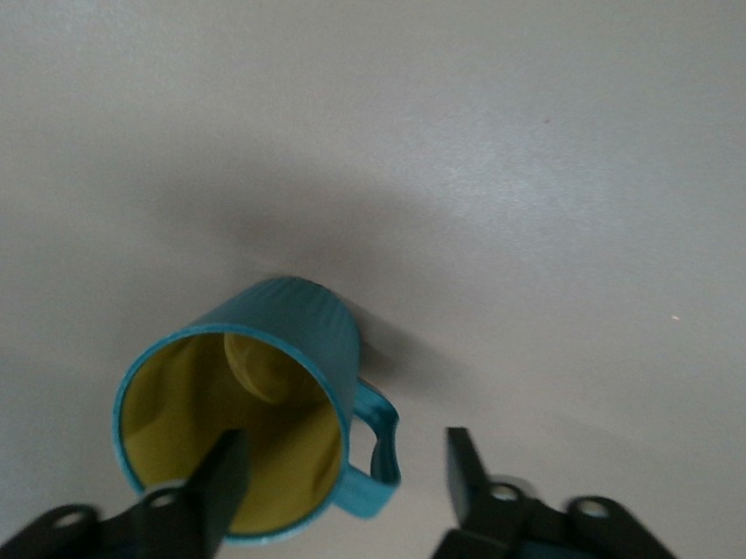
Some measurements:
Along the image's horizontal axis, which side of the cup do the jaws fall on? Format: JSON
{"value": "right"}
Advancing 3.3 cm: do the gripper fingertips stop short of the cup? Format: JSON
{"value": true}
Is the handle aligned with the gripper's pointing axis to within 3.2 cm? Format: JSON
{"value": true}
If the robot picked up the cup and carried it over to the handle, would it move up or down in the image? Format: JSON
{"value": "down"}
